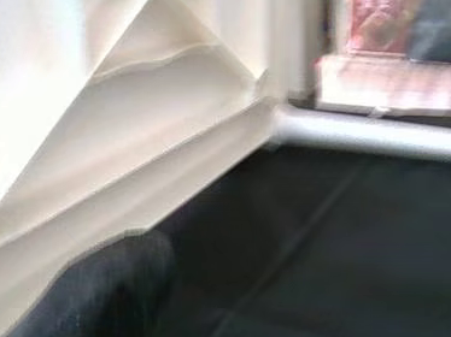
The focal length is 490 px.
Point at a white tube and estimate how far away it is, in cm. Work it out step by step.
Pixel: (298, 126)
Opposite edges: (444, 160), (447, 129)
Size in the image = √((447 - 444)² + (160 - 129)²) = 31 px
Actual size ≈ 3.1 cm
Distance from the camera = focal length × actual size / size in the image = 490 × 3.1 / 31 = 49.0 cm
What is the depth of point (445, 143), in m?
0.473
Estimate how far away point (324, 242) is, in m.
0.372
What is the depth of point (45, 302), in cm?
7.1
